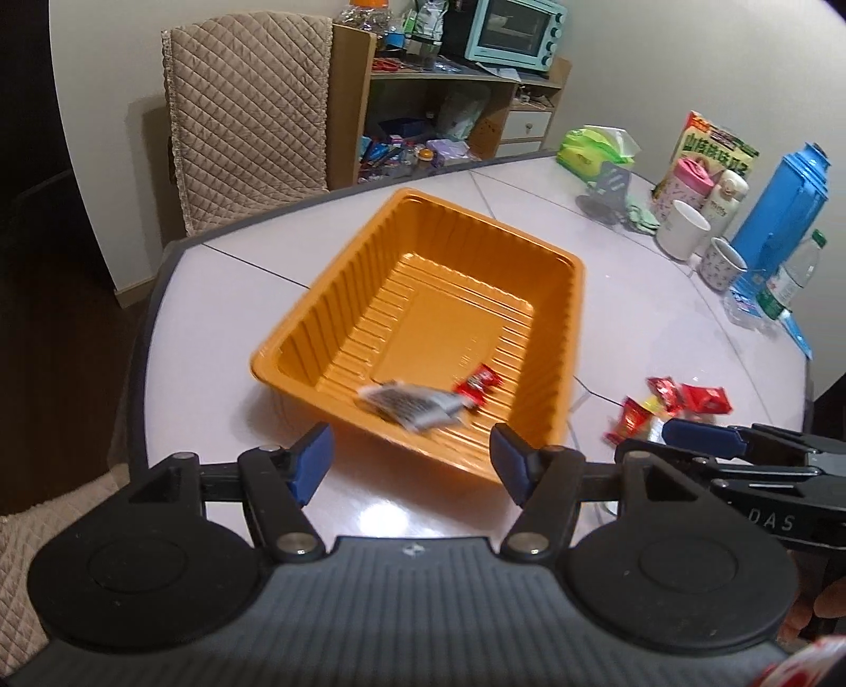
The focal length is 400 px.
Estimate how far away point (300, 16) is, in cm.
71.3
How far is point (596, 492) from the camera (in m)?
0.085
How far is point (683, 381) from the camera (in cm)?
40.7
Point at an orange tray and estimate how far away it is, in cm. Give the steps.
Pixel: (339, 296)
Endpoints: (313, 282), (573, 382)
Size in pixels = √((573 − 313)² + (382 − 282)²) = 279 px
Physical size ≈ 21.7 cm
Distance = focal length × physical size / size in pixels = 400 × 21.7 / 279 = 31.1 cm
